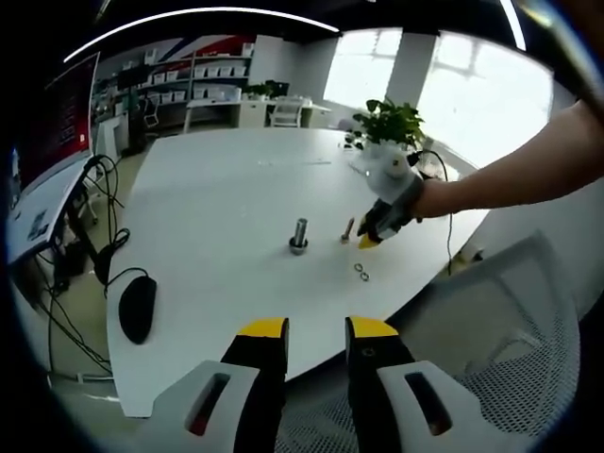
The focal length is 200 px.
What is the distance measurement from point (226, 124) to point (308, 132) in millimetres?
4083

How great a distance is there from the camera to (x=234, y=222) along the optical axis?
40.9cm

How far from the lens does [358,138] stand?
0.95 metres

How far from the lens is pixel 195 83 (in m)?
3.51

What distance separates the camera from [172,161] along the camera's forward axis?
1.918 feet

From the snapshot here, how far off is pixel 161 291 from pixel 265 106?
3.21 meters

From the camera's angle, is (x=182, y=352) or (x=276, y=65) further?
(x=276, y=65)

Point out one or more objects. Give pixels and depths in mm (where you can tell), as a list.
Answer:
- stud (299, 235): 357 mm
- black mouse (138, 306)

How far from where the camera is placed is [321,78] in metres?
3.93

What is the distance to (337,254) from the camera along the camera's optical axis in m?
0.40

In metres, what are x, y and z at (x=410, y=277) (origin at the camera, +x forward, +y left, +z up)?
(0.382, -0.203, -0.102)

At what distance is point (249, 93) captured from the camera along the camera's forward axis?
295.9 cm

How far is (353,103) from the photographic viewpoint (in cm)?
353.2

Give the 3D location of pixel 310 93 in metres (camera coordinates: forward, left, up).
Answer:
(4.372, 0.113, 3.557)

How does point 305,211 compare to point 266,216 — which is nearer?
point 266,216

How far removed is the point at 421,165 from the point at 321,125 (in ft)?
8.64

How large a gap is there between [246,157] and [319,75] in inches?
191.14
